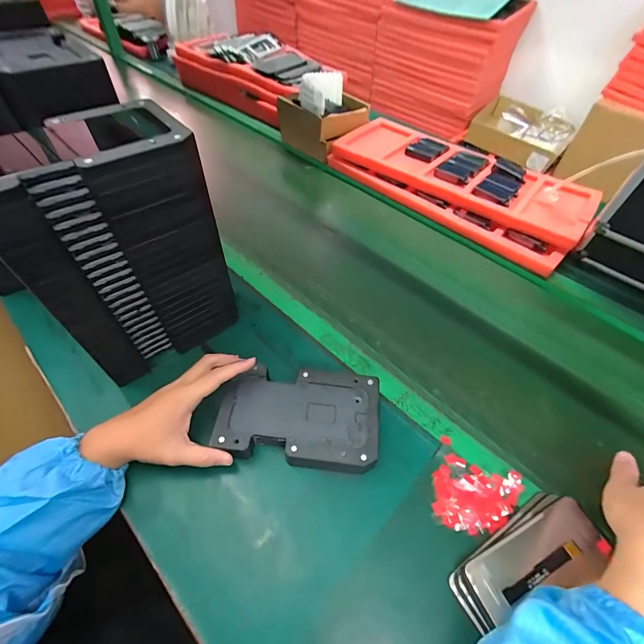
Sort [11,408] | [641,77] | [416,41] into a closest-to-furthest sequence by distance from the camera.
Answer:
1. [11,408]
2. [641,77]
3. [416,41]

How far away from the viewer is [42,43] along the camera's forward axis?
45.1cm

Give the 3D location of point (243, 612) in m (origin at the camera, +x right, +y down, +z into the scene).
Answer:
(-0.075, 0.279, 0.325)

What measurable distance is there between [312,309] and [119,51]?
4.565 ft

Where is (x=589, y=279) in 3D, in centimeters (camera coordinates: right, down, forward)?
(49.3, -7.8, 62.4)

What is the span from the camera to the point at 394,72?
6.107ft

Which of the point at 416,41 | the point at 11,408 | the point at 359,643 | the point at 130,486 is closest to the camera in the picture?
the point at 359,643

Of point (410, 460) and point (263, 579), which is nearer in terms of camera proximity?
point (263, 579)

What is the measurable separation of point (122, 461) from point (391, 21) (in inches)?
89.29

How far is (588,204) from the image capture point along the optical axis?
68.5 cm

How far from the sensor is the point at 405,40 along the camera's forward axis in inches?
68.72

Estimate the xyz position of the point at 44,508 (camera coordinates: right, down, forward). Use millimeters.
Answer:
(-258, 173, 314)

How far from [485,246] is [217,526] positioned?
668 mm

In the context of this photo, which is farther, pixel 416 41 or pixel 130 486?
pixel 416 41

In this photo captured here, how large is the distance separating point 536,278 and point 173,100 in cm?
118.8

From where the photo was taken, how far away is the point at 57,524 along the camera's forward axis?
32.2 centimetres

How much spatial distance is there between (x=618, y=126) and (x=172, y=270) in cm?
167.3

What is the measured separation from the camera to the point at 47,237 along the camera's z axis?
10.91 inches

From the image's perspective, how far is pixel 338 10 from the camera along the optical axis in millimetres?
2030

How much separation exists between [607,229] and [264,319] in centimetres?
58.2

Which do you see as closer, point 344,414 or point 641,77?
point 344,414

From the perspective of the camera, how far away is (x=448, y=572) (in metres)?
0.34

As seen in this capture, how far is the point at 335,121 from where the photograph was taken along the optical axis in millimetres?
836
